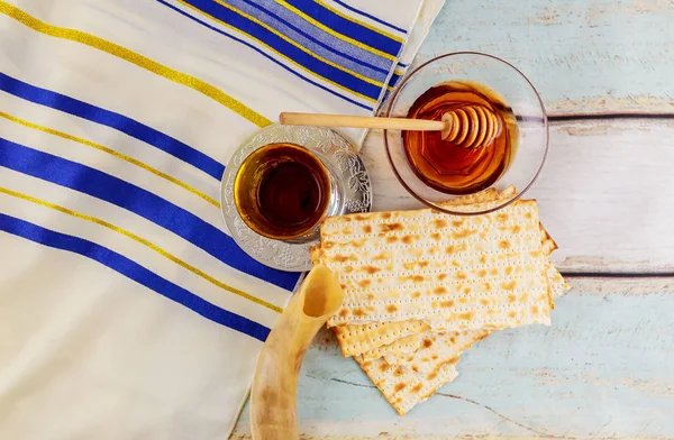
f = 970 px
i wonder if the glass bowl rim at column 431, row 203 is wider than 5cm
yes
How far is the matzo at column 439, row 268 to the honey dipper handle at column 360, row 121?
A straight line from the matzo at column 439, row 268 to the honey dipper handle at column 360, row 121 would be 15.9cm long.
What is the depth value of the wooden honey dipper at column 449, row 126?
The wooden honey dipper at column 449, row 126 sits 68.7cm from the camera.
